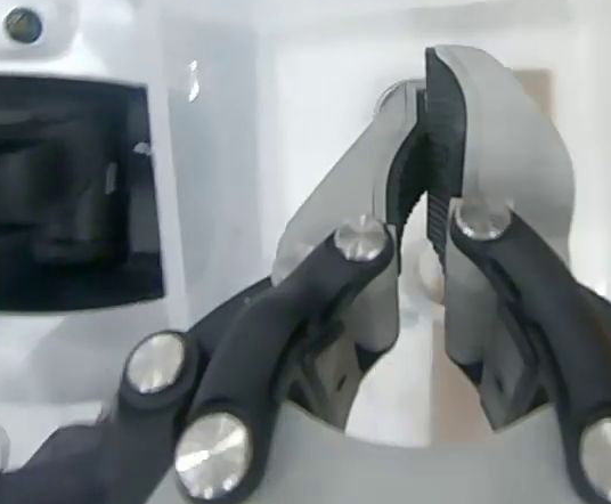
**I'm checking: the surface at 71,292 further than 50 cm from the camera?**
yep

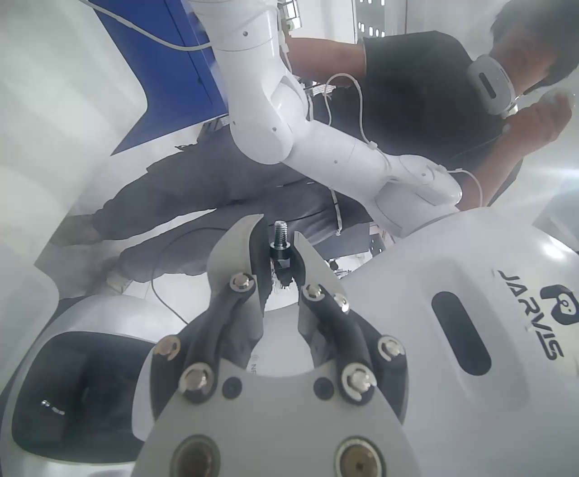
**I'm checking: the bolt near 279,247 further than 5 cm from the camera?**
yep

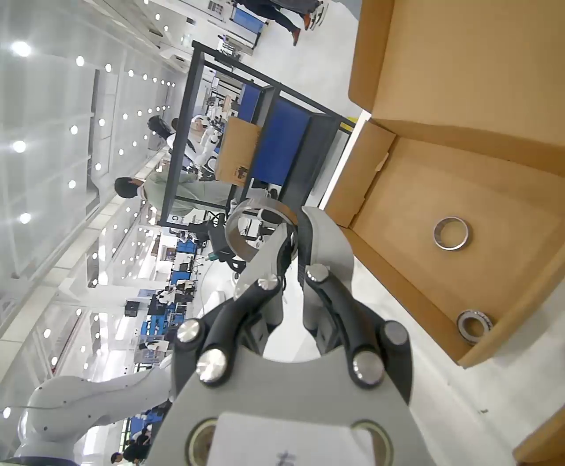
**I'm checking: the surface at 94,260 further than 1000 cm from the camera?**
nope

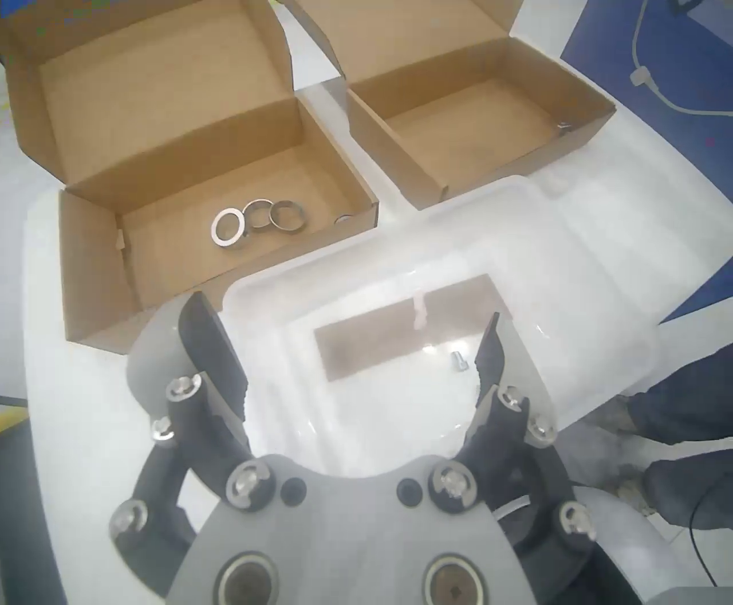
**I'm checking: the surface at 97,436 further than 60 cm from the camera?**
nope

